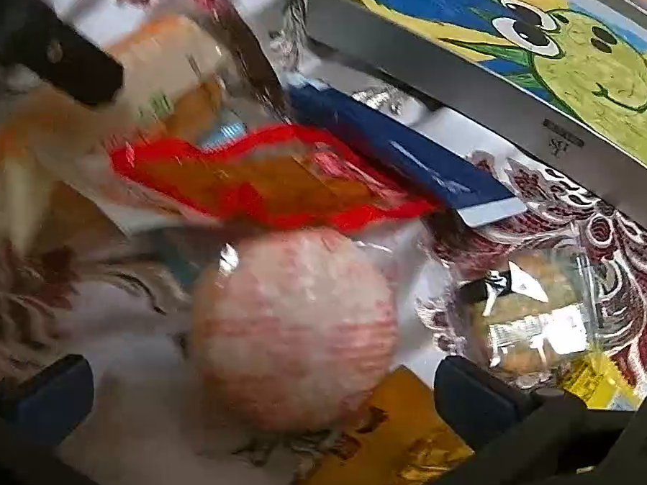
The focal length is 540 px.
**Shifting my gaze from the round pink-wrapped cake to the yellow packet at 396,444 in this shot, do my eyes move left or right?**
right

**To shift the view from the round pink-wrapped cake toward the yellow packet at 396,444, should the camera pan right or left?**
right

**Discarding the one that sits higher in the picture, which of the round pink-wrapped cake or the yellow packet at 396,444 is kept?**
the yellow packet

